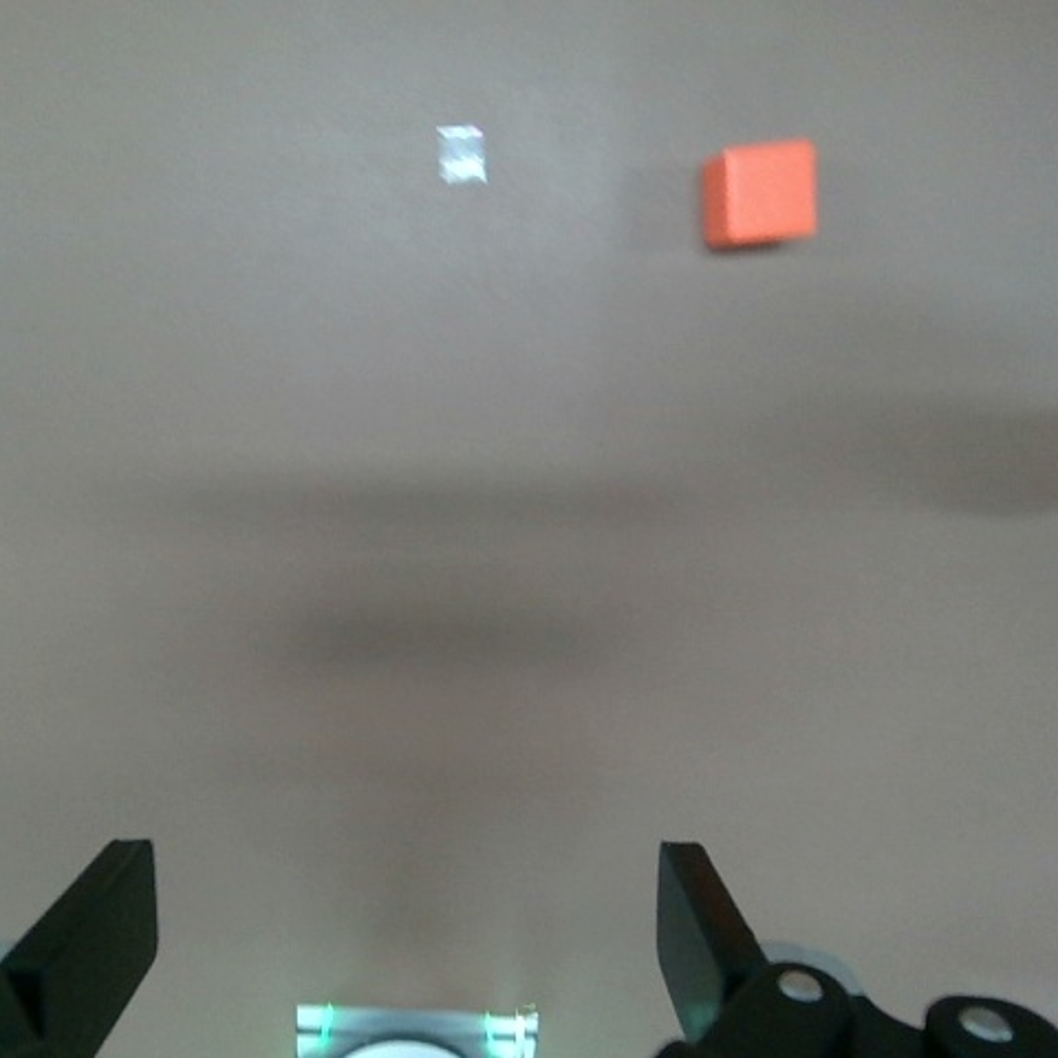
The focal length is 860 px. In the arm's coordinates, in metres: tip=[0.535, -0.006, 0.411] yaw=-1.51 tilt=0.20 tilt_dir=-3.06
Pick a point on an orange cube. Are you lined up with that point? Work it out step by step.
Orange cube: pixel (757, 186)
Spot straight below the gripper: (443, 451)
Gap right in the image: about 0.182 m
Gap up in the image: about 0.157 m
Image right, in the arm's axes = (cos(yaw), sin(yaw)) = (cos(-1.51), sin(-1.51)) = (0.061, -0.998)
Image up, in the arm's axes = (-sin(yaw), cos(yaw)) = (0.998, 0.061)
Move = gap right * image right + gap up * image up = 0.182 * (0.061, -0.998) + 0.157 * (0.998, 0.061) = (0.168, -0.172) m
Goal = tip + move = (0.535, -0.006) + (0.168, -0.172) = (0.703, -0.178) m
Length of the move = sqrt(0.168^2 + (-0.172)^2) = 0.240 m
Lined up (within 0.02 m)? 0.240 >= 0.02, so no
